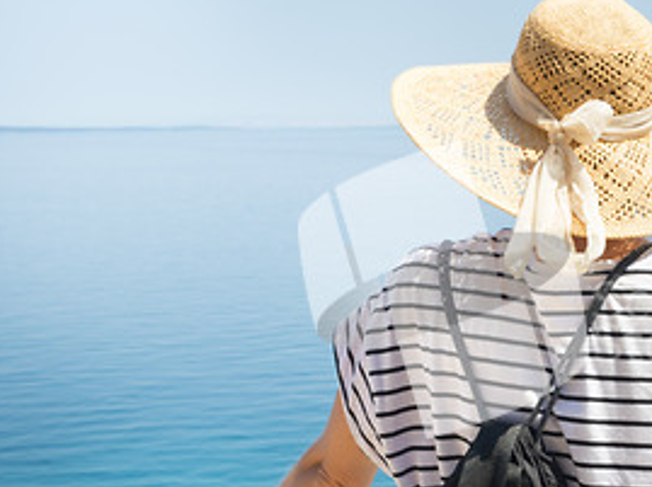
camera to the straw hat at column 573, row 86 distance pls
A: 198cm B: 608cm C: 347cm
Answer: A
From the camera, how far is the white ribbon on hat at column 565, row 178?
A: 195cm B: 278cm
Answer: A
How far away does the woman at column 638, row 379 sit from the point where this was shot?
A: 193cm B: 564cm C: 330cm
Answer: A
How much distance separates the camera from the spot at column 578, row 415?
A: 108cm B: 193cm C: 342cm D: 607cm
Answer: B
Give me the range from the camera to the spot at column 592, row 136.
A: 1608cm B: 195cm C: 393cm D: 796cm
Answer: B
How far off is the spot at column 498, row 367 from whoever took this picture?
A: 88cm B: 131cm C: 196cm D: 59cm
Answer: C
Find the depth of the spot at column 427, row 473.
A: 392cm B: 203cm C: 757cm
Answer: B
